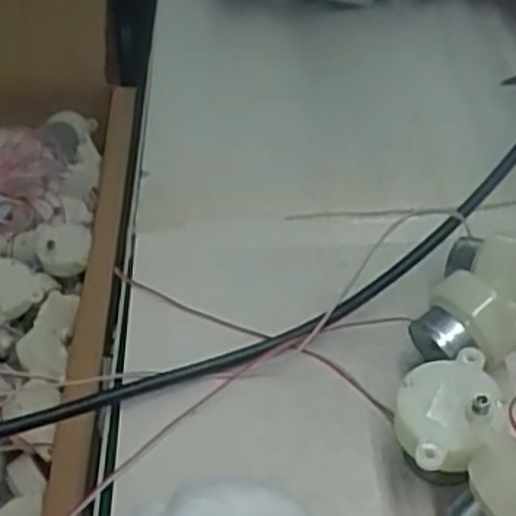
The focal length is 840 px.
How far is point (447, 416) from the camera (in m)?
0.24
